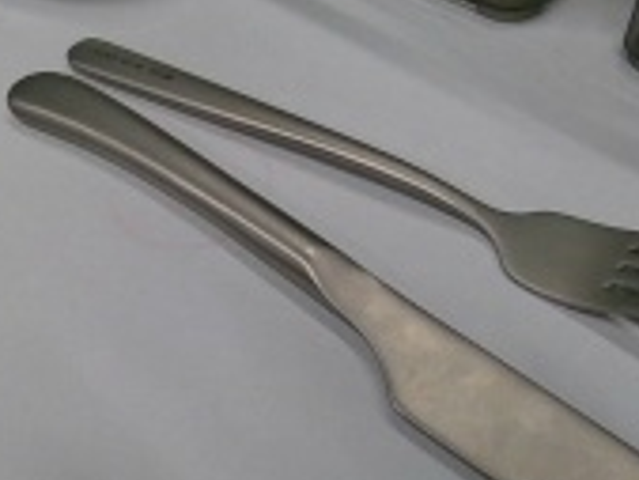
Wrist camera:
Question: Looking at this photo, is the knife at [379, 334] or the surface at [345, 164] farther from where the picture was taken?
Answer: the surface at [345, 164]

Question: Looking at this photo, is the surface at [538, 330] or the surface at [92, 168] farther from where the picture was taken?
Answer: the surface at [92, 168]

Question: Looking at this photo, is the surface at [485, 342] or the surface at [145, 88] farther from where the picture was taken?
Answer: the surface at [145, 88]

Question: camera to the surface at [232, 243] distance pls
(Unit: cm)
Answer: about 18.5 cm

